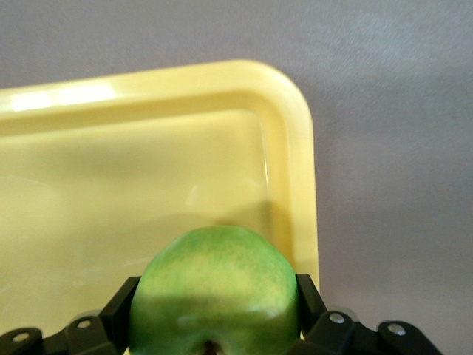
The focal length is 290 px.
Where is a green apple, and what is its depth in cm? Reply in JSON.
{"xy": [217, 293], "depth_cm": 11.2}
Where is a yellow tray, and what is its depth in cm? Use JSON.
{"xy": [120, 163], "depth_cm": 17.3}
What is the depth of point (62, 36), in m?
0.160
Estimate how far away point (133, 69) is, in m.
0.164
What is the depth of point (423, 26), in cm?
15.3
